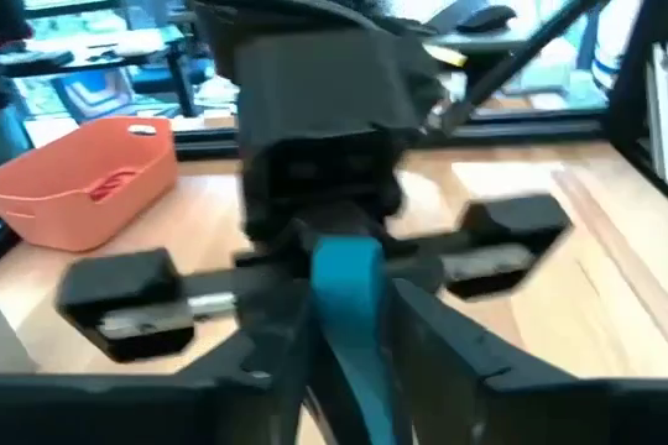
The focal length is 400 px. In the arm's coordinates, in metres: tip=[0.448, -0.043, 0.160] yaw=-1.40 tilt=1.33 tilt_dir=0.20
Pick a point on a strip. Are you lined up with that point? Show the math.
Strip: pixel (350, 309)
Where the gripper would land if lowered straight down: below the image
Gap right in the image ≈ -0.002 m
Gap up in the image ≈ -0.009 m, after correcting for the viewing angle (in raw pixels, the point is above the landing spot)
Image right, in the arm's axes = (cos(yaw), sin(yaw)) = (cos(-1.40), sin(-1.40)) = (0.170, -0.985)
Image up, in the arm's axes = (-sin(yaw), cos(yaw)) = (0.985, 0.170)
Move = gap right × image right + gap up × image up = -0.002 × (0.170, -0.985) + (-0.009) × (0.985, 0.170) = (-0.009, 0.000) m
Goal = tip + move = (0.448, -0.043) + (-0.009, 0.000) = (0.439, -0.043) m
Distance to move = √((-0.009)² + 0.000²) = 0.009 m
Lined up (within 0.02 m)? 0.009 < 0.02, so yes
